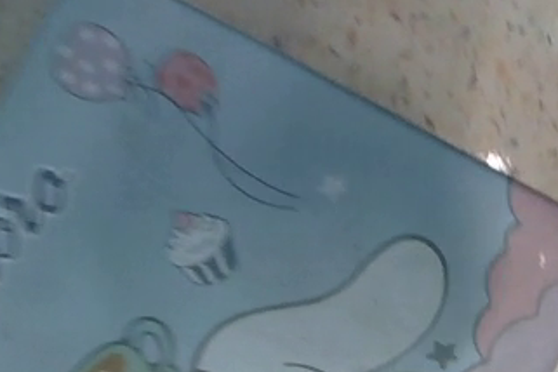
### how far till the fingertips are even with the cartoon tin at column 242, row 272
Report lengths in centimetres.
about 4.0cm

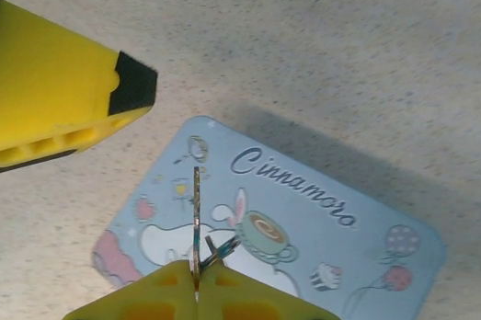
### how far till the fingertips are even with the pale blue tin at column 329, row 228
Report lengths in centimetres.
about 9.2cm

